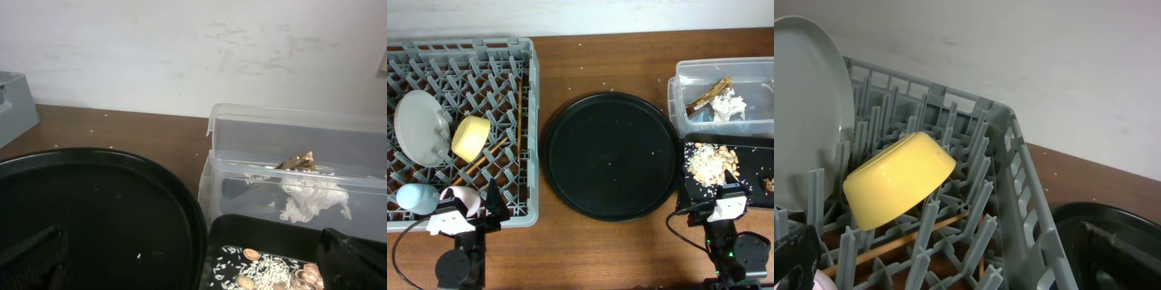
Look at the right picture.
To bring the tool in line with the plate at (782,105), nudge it left.
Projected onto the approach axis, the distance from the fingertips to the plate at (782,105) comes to 16.9 cm.
